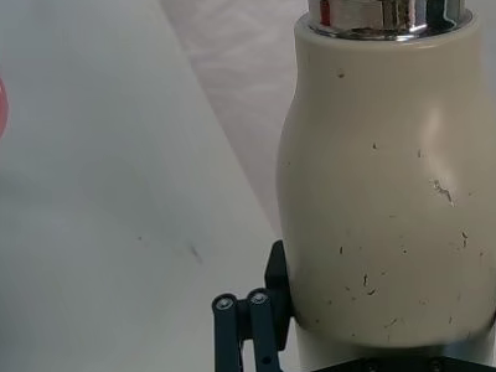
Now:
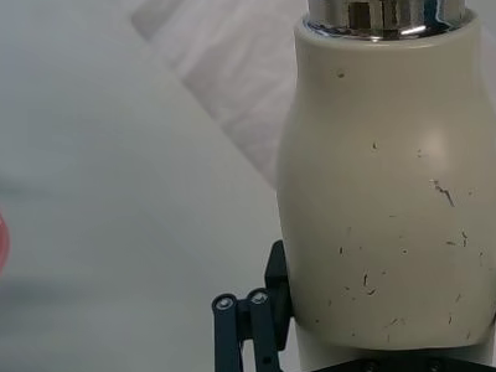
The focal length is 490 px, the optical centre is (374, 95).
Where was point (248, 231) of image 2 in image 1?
[199, 176]
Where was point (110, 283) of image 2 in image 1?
[59, 191]
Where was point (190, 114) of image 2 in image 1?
[162, 37]
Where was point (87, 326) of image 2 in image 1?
[28, 232]
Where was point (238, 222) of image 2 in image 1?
[191, 164]
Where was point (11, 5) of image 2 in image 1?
out of view
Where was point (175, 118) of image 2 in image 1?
[148, 36]
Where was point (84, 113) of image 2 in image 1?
out of view
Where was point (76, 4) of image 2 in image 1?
out of view
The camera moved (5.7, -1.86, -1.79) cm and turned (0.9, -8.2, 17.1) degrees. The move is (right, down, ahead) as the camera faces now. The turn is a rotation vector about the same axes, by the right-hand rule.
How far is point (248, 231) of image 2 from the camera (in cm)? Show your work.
Same point in image 1: (199, 176)
Lens distortion: small
With the camera's turn undone = (199, 176) rotated by (-0.9, 8.2, -17.1) degrees = (304, 217)
Disparity in x = 304 − 248 = 56 px
Pixels from centre = 304 − 374 = -70 px
Depth = (focal length × move right − pixels from centre × move ahead) / disparity = (490 × 5.7 − (-70) × (-1.79)) / 56 = (2793 − 125.3) / 56 = 2667.7 / 56 = 47.6 cm
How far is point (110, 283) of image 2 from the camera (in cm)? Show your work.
Same point in image 1: (59, 191)
Lens distortion: small
With the camera's turn undone = (59, 191) rotated by (-0.9, 8.2, -17.1) degrees = (187, 264)
Disparity in x = 187 − 110 = 77 px
Pixels from centre = 187 − 374 = -187 px
Depth = (focal length × move right − pixels from centre × move ahead) / disparity = (490 × 5.7 − (-187) × (-1.79)) / 77 = (2793 − 334.73) / 77 = 2458.27 / 77 = 31.9 cm
